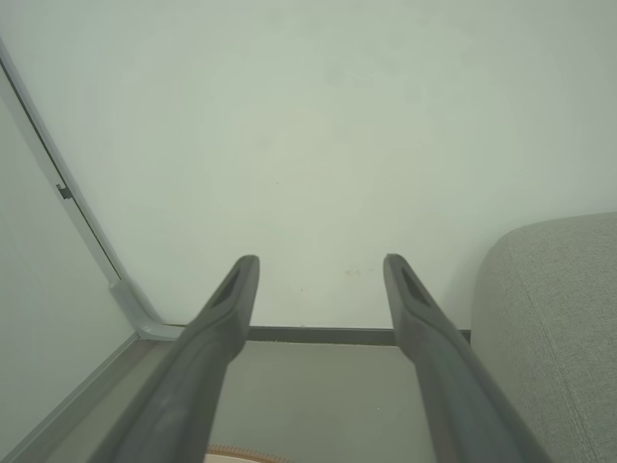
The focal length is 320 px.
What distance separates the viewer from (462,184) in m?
0.50

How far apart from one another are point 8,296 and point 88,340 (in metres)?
0.20

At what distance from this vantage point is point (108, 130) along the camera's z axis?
68.3cm

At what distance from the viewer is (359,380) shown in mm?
654

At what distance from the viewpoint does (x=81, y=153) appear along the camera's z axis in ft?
2.41

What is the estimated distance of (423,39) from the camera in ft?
1.42

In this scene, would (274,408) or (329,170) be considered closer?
(329,170)

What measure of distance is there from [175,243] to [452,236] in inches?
24.32

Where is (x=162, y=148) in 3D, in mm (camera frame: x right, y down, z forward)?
(-290, -166, 660)

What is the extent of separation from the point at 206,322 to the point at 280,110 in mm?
519

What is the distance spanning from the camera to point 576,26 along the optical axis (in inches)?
14.40

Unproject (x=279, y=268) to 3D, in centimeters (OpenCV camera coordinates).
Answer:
(-6.4, 8.2, 71.0)

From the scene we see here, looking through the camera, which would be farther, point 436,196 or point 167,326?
point 167,326

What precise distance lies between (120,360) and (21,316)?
10.36 inches

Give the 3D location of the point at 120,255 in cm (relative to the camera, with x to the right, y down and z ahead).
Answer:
(-49.4, 6.4, 85.8)

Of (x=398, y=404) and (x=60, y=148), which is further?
(x=60, y=148)

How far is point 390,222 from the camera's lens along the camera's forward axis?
22.55 inches

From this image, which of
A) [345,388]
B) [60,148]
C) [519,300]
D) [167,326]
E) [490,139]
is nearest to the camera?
[519,300]

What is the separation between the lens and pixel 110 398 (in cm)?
78.9

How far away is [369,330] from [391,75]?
0.52 metres

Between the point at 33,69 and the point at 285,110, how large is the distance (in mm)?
546

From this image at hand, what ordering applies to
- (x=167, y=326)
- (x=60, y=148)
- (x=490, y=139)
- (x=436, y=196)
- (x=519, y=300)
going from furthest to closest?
1. (x=167, y=326)
2. (x=60, y=148)
3. (x=436, y=196)
4. (x=490, y=139)
5. (x=519, y=300)

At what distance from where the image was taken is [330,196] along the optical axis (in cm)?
58.9
